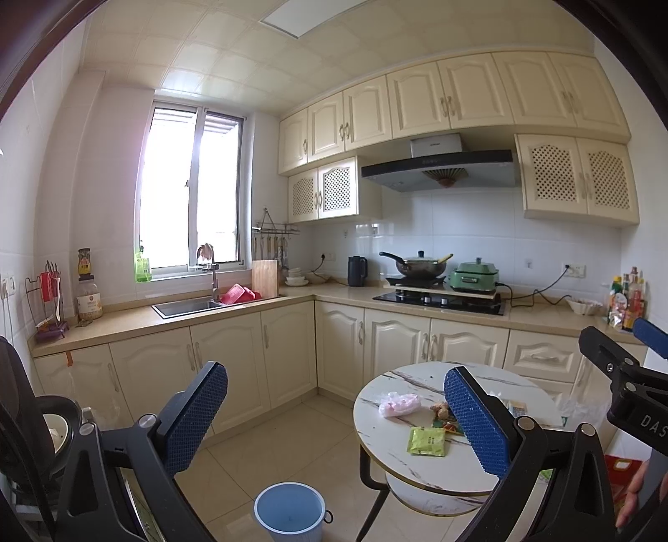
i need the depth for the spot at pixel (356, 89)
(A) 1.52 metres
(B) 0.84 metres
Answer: A
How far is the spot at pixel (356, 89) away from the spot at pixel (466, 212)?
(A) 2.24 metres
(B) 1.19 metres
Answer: B
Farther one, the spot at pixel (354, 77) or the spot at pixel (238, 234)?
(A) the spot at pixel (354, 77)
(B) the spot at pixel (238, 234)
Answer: B
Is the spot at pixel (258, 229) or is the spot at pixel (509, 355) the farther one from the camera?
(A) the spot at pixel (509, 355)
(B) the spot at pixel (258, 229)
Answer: B
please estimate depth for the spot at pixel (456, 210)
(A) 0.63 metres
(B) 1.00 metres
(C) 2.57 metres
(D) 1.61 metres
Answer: D
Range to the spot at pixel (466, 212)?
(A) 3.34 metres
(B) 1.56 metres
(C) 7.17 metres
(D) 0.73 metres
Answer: B
